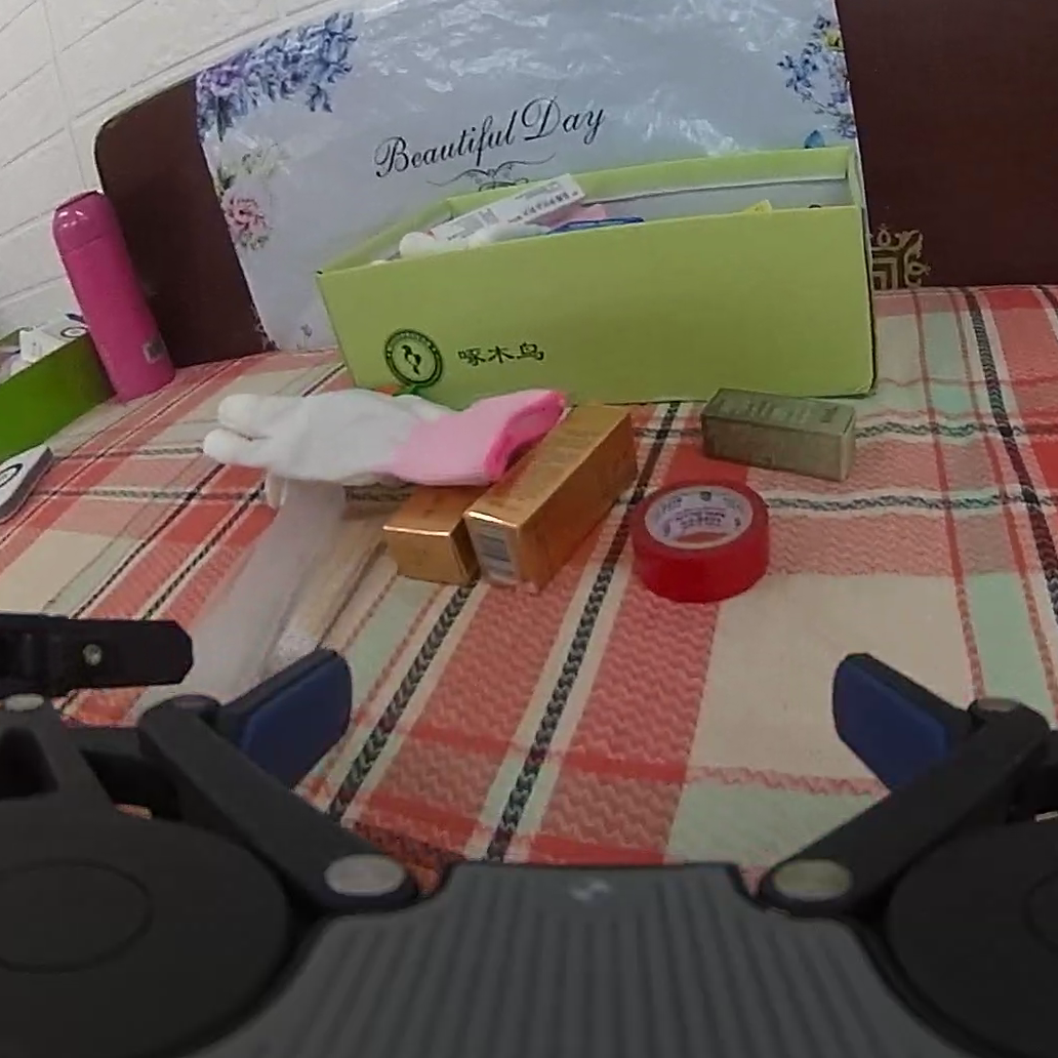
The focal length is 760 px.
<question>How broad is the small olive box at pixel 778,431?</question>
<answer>1.2 in</answer>
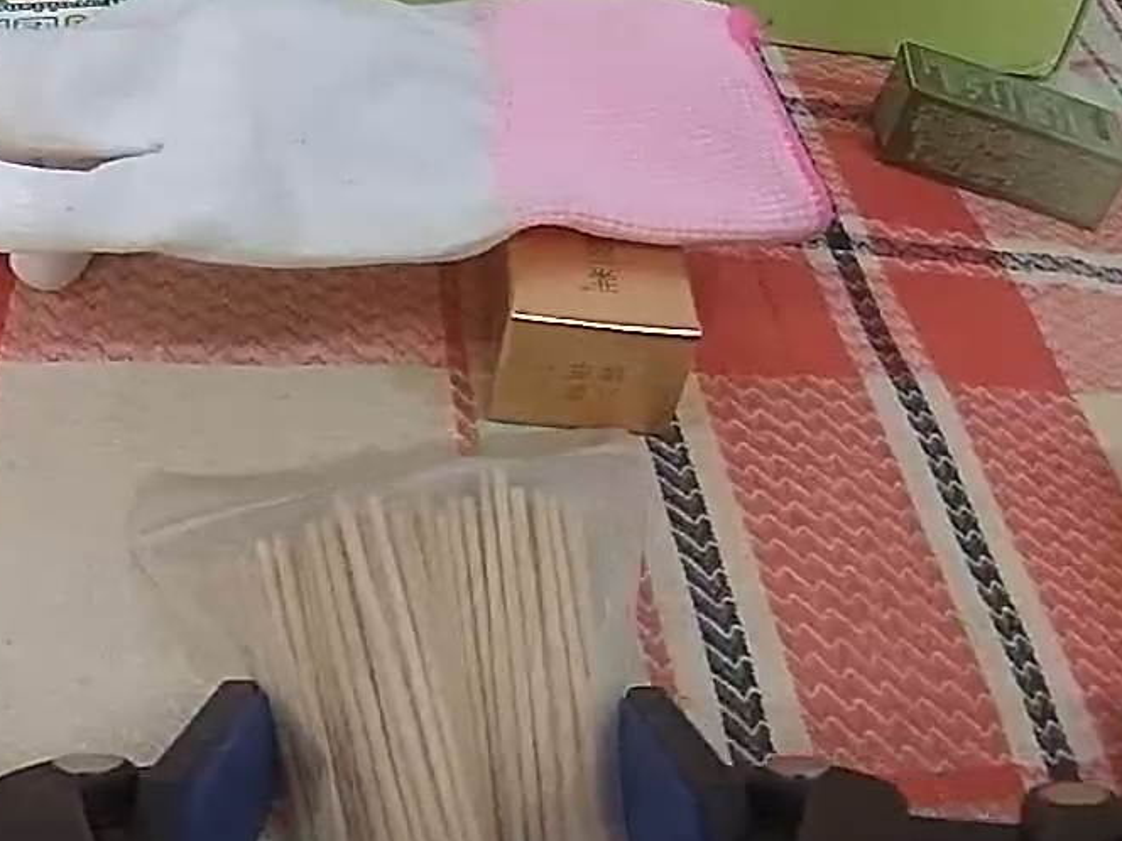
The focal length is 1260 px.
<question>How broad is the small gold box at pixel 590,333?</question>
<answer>1.3 in</answer>
